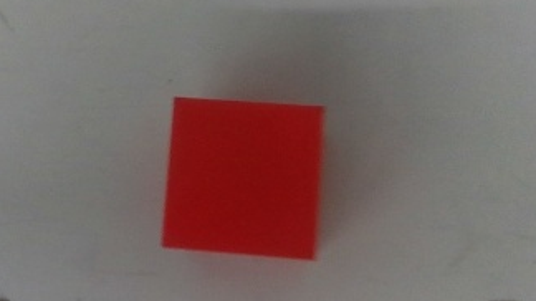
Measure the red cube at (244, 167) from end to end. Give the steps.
True size: about 4.8 cm
Opposite edges: (238, 252), (249, 102)
Size in pixels = sqrt((249 - 238)^2 + (252 - 102)^2) = 150 px
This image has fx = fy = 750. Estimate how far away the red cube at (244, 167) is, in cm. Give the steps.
Depth = focal length * true size / size in pixels = 750 * 4.8 / 150 = 24.0 cm
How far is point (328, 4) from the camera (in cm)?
29.4
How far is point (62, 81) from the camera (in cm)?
30.1
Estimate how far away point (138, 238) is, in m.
0.289
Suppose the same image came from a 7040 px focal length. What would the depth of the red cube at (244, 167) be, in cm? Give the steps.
Depth = focal length * true size / size in pixels = 7040 * 4.8 / 150 = 225.3 cm
